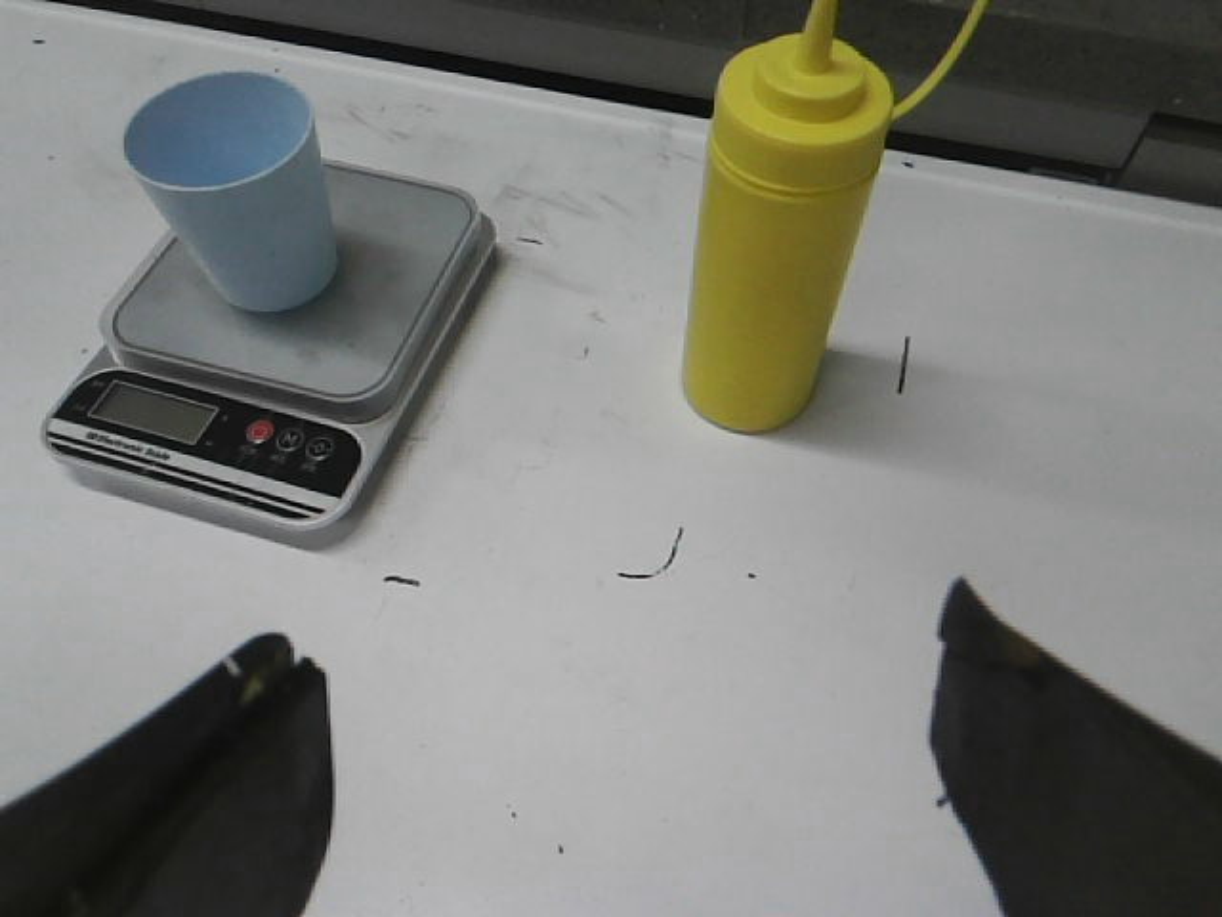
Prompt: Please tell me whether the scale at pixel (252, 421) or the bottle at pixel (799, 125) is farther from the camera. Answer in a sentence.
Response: Of the scale at pixel (252, 421) and the bottle at pixel (799, 125), the more remote from the camera is the scale.

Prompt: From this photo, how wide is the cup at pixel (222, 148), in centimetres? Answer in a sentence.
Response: The physical width of the cup at pixel (222, 148) comes out to 6.5 centimetres.

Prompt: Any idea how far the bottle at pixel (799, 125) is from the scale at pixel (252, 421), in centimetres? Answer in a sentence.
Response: Going straight from the bottle at pixel (799, 125) to the scale at pixel (252, 421) covers 26.3 centimetres.

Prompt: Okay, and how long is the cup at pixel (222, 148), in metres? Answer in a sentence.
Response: The true length of the cup at pixel (222, 148), not its pixel size, is 0.099 metres.

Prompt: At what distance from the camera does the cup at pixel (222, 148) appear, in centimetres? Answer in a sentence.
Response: The camera sees the cup at pixel (222, 148) at a depth of 41.3 centimetres.

